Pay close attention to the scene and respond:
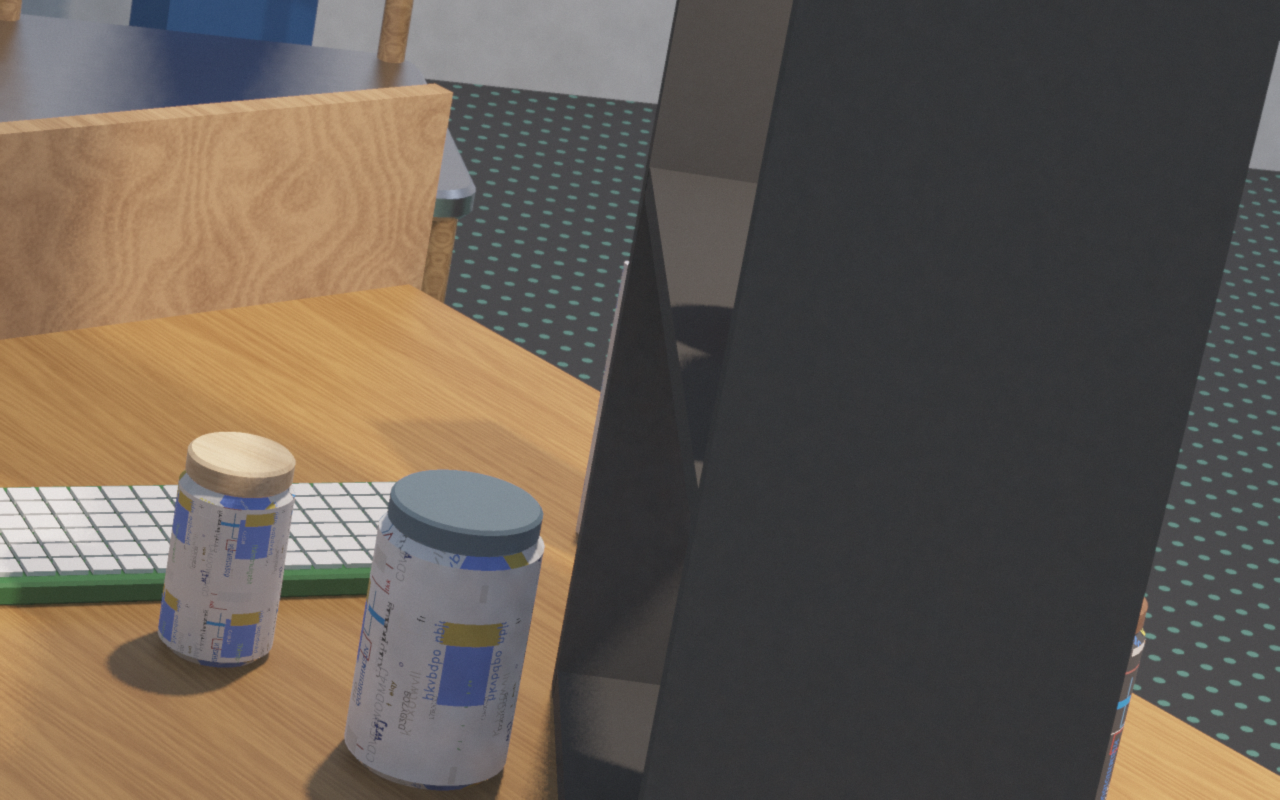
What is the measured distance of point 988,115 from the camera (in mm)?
1487

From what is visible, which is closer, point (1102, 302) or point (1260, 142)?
point (1102, 302)

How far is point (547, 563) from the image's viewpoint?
2.249m

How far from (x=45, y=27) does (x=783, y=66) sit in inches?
87.94

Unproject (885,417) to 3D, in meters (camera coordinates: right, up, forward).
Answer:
(0.101, -0.007, 1.533)

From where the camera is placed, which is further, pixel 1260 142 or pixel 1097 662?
pixel 1260 142

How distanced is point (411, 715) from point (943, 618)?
44.3 centimetres

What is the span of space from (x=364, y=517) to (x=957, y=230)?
0.787m

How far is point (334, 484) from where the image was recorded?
2261mm

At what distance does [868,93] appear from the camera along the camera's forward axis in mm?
1482

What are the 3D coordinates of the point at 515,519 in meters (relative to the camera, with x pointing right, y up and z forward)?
(-0.064, -0.061, 1.919)

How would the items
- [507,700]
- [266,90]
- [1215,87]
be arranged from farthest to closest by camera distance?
[266,90] > [507,700] > [1215,87]

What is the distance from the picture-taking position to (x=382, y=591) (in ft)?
6.311

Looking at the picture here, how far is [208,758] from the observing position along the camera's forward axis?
194.0 centimetres

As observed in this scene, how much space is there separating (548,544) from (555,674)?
0.684 feet

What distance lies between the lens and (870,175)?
149.4cm

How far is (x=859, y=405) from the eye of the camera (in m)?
1.530
